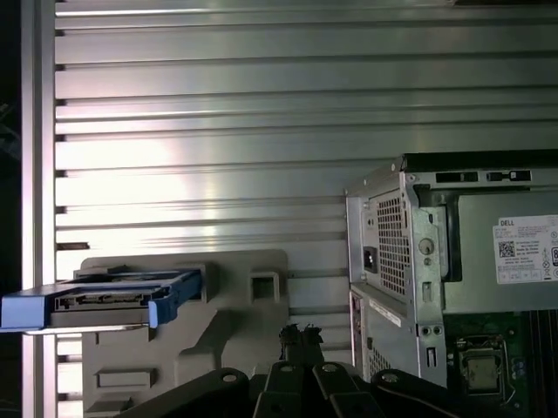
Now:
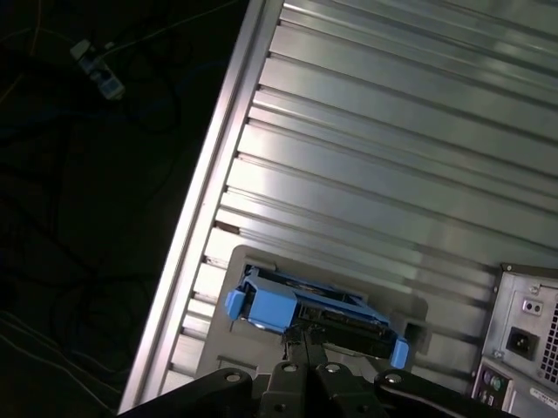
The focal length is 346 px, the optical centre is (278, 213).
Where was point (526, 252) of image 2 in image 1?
[367, 171]
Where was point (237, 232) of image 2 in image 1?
[86, 247]
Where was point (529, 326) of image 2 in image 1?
[371, 240]
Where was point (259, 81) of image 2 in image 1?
[56, 96]
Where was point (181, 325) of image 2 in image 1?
[57, 353]
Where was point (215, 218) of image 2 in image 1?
[56, 241]
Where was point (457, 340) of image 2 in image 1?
[327, 278]
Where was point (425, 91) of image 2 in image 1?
[221, 50]
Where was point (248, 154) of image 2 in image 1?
[72, 170]
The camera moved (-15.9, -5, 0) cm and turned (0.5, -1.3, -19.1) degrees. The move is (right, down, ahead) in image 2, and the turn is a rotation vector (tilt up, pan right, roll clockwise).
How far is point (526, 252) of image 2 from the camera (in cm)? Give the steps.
Same point in image 1: (367, 171)
Lens distortion: small
With the camera's turn undone = (367, 171) rotated by (-0.5, 1.3, 19.1) degrees = (384, 207)
Parallax in x = 384 - 526 = -142 px
Pixels from centre = 384 - 278 = 106 px
Depth = (focal length × move right - pixels from centre × move ahead) / parallax = (346 × (-15.9) - 106 × 0) / (-142) = (-5501.4 - 0) / (-142) = -5501.4 / (-142) = 38.7 cm
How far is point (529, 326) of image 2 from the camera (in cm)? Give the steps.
Same point in image 1: (371, 240)
Lens distortion: small
With the camera's turn undone = (371, 240) rotated by (-0.5, 1.3, 19.1) degrees = (365, 274)
Parallax in x = 365 - 529 = -164 px
Pixels from centre = 365 - 278 = 87 px
Depth = (focal length × move right - pixels from centre × move ahead) / parallax = (346 × (-15.9) - 87 × 0) / (-164) = (-5501.4 - 0) / (-164) = -5501.4 / (-164) = 33.5 cm
